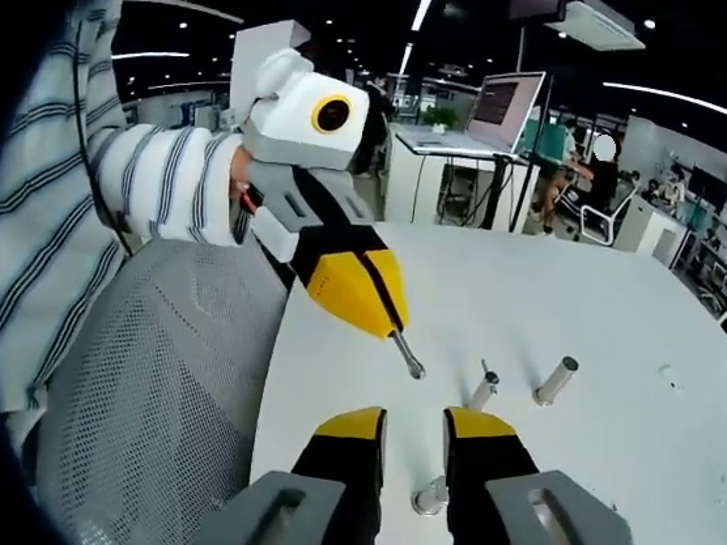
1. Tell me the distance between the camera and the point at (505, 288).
approx. 0.408 meters
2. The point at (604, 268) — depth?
approx. 0.490 meters
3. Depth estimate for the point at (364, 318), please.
approx. 0.129 meters
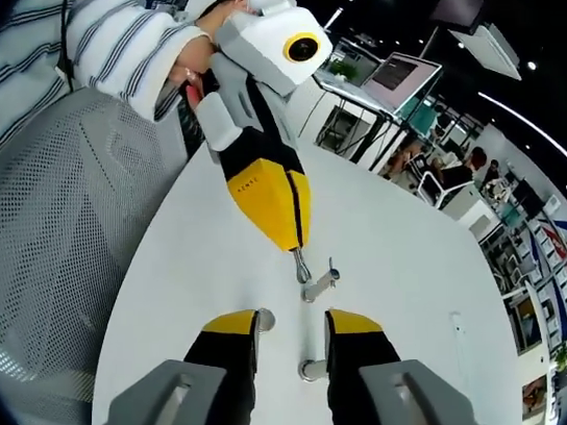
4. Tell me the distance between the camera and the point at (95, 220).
approx. 0.180 meters
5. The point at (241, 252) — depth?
approx. 0.265 meters
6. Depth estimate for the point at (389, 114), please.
approx. 0.542 meters
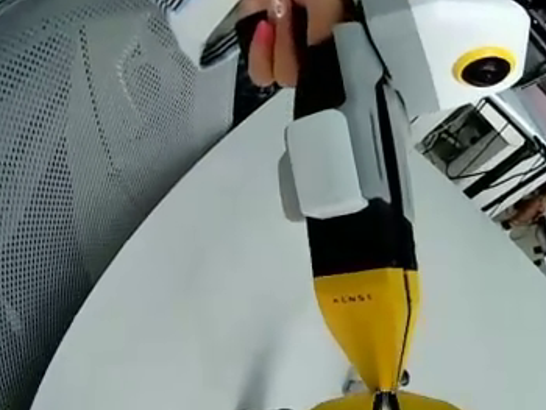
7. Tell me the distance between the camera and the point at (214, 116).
approx. 0.330 meters
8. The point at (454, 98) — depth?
approx. 0.136 meters
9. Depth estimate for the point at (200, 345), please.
approx. 0.212 meters
